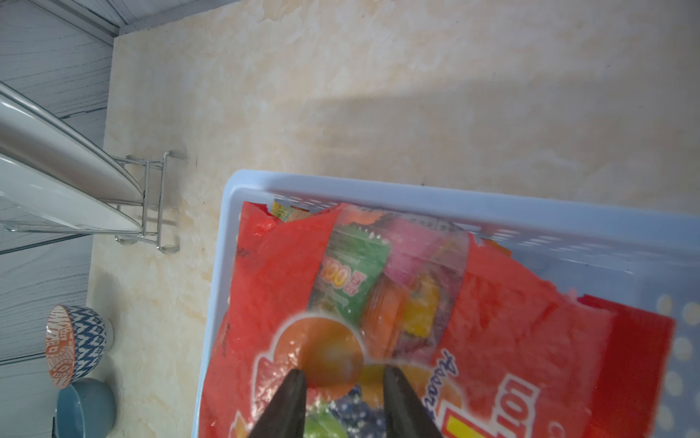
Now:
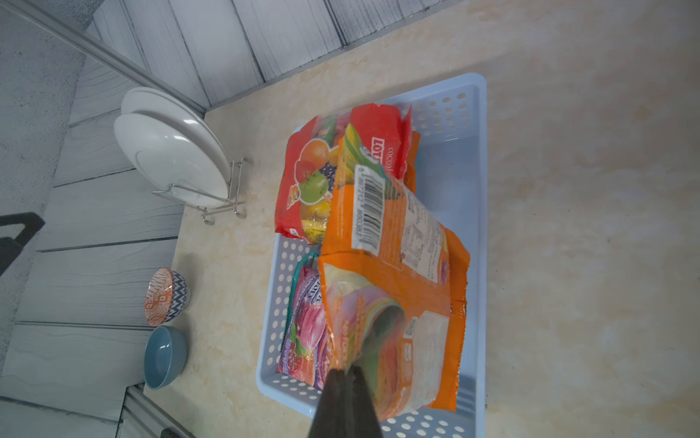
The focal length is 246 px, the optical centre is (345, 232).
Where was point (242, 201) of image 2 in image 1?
[173, 221]
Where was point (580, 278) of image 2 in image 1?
out of view
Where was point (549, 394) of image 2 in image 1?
out of view
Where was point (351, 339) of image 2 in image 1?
moved
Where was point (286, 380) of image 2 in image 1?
out of view
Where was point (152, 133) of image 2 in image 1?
out of view
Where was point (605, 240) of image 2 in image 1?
out of view
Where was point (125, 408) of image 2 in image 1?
out of view
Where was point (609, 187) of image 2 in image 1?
out of view
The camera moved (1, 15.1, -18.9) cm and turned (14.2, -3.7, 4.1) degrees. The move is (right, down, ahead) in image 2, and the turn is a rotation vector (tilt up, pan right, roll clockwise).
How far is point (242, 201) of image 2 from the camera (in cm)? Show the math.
Same point in image 1: (173, 221)
Lens distortion: small
Corrected for the turn = (173, 221) rotated by (-14.2, 3.7, -4.1) degrees = (194, 294)
Disparity in y = 294 - 201 = 93 px
Pixels from centre = 294 - 232 = 62 px
Depth = (focal length * move down - pixels from centre * move ahead) / disparity = (246 * 15.1 - 62 * (-18.9)) / 93 = (3714.6 - (-1171.8)) / 93 = 4886.4 / 93 = 52.5 cm
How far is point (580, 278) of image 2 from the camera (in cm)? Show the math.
Same point in image 1: out of view, so can't triangulate
Depth: about 23.5 cm
